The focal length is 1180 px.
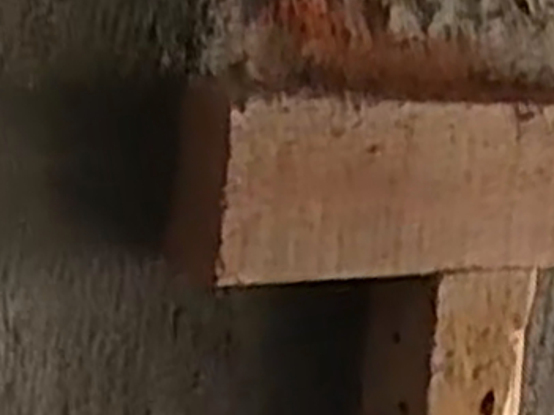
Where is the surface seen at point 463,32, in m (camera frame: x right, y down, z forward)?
(0.067, -0.063, 0.418)

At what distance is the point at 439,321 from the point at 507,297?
28 millimetres

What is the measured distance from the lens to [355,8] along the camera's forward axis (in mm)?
397

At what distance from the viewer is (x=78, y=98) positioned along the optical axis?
1.158ft

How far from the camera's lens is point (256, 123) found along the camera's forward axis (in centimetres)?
34.1

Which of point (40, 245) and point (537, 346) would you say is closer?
point (40, 245)

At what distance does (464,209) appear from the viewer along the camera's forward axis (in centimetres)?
38.3

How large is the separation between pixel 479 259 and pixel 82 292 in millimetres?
130

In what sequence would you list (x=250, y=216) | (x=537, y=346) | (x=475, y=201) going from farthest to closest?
1. (x=537, y=346)
2. (x=475, y=201)
3. (x=250, y=216)

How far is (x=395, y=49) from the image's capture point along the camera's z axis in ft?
1.326

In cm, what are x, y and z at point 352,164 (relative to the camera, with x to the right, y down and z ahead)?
(2.3, -1.3, 35.9)

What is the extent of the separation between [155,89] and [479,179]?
0.357ft

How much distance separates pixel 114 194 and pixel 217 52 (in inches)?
2.17

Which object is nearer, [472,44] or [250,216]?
[250,216]

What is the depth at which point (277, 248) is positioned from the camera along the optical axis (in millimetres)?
354

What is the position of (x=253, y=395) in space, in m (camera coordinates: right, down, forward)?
(-0.008, 0.064, 0.401)

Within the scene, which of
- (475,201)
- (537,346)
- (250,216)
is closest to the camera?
(250,216)

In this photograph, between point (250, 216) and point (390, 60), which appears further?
point (390, 60)

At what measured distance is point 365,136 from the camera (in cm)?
36.0

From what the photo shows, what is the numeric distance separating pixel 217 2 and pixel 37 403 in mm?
137

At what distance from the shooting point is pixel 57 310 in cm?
36.4

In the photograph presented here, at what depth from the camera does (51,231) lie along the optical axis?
0.358 m
